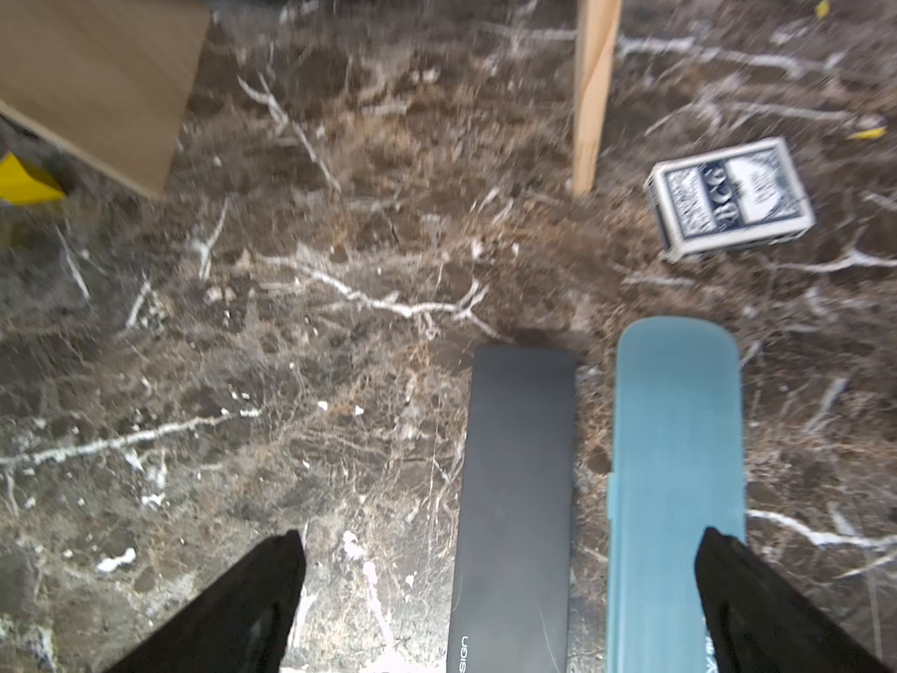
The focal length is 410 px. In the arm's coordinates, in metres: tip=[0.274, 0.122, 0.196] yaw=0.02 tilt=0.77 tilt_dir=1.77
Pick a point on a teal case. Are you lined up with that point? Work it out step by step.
Teal case: pixel (676, 479)
Where the gripper would land if it went straight down: (539, 488)
Gap right in the image ≈ 0.083 m
Gap up in the image ≈ 0.006 m
Image right, in the arm's axes = (cos(yaw), sin(yaw)) = (cos(0.02), sin(0.02)) = (1.000, 0.020)
Image up, in the arm's axes = (-sin(yaw), cos(yaw)) = (-0.020, 1.000)
Move = gap right * image right + gap up * image up = 0.083 * (1.000, 0.020) + 0.006 * (-0.020, 1.000) = (0.083, 0.008) m
Target = tip + move = (0.274, 0.122) + (0.083, 0.008) = (0.357, 0.130) m
Distance to move = sqrt(0.083^2 + 0.008^2) = 0.083 m
Lined up (within 0.02 m)? 0.083 >= 0.02, so no
